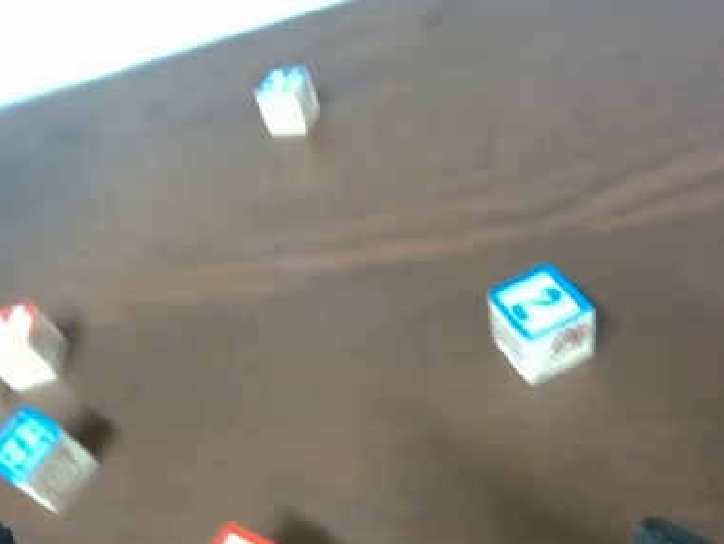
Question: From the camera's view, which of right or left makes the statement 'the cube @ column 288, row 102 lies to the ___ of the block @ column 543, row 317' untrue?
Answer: right

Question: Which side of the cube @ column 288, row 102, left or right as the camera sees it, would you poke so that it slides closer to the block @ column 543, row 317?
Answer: left

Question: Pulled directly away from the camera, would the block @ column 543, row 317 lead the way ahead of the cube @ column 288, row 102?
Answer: no

